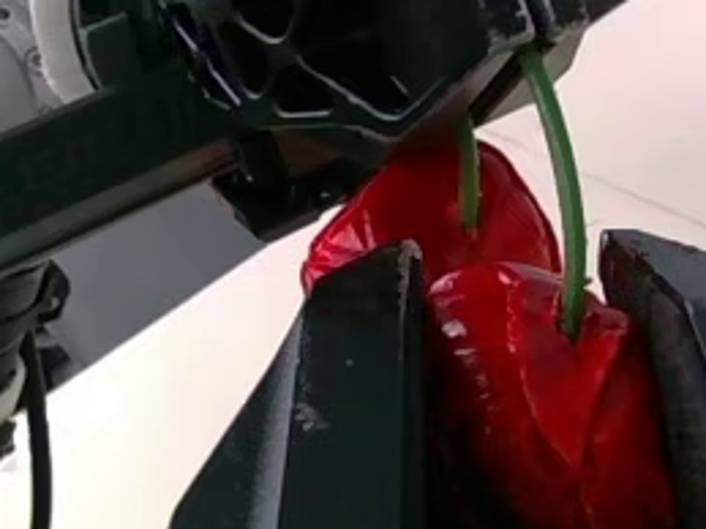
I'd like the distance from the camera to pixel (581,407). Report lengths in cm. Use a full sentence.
The scene depth at pixel (581,407) is 7.4 centimetres.

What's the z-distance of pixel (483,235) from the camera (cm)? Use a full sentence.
The camera is separated from pixel (483,235) by 9.4 centimetres.

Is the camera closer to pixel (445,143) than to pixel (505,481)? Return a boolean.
false

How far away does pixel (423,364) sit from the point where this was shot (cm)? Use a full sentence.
Along the camera's viewing axis, pixel (423,364) is 7.9 centimetres out.

